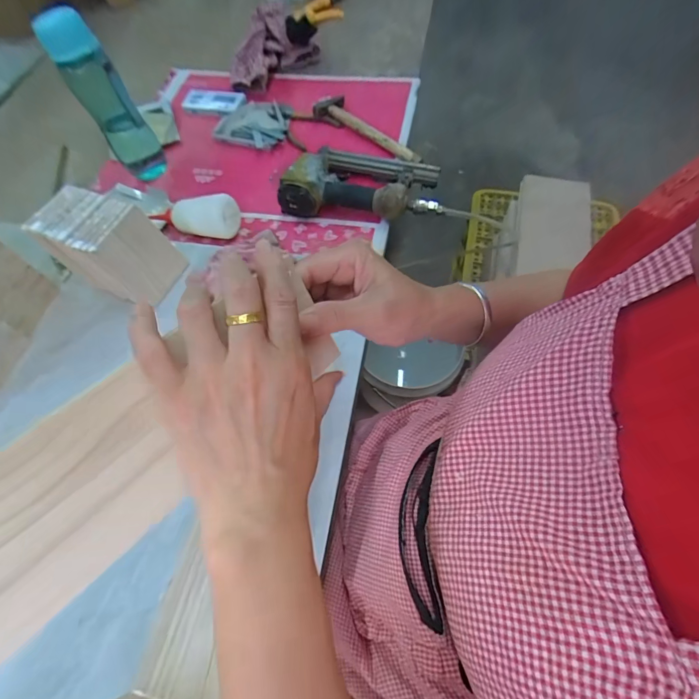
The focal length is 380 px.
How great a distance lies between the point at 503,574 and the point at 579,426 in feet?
0.293

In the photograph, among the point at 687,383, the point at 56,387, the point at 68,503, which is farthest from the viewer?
the point at 56,387

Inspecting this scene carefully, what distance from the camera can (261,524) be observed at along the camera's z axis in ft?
0.627

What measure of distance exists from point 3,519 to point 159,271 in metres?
0.426

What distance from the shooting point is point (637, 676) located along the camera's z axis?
0.454 feet

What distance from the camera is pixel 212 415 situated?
0.200 m

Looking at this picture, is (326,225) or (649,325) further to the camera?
(326,225)

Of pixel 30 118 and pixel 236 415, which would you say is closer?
pixel 236 415

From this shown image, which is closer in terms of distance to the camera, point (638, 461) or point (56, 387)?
point (638, 461)

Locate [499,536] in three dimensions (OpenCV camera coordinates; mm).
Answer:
(84, 105, 210)

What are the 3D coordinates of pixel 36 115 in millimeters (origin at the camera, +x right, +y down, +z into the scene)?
(-717, -536, 859)

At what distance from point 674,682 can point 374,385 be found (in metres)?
0.692

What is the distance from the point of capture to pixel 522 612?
0.598 ft

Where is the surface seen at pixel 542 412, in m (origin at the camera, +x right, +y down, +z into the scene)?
(0.117, 0.038, 0.226)

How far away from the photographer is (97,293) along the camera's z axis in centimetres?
56.3

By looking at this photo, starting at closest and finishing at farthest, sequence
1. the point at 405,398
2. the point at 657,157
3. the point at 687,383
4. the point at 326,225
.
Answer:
the point at 687,383
the point at 326,225
the point at 405,398
the point at 657,157

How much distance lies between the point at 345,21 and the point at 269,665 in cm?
121.0

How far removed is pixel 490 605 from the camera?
0.649ft

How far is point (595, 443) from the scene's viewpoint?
0.656ft

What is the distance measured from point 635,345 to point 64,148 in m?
1.059

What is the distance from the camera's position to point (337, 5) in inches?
38.06

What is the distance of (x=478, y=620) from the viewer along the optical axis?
202mm

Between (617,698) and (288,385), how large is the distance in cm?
18.8
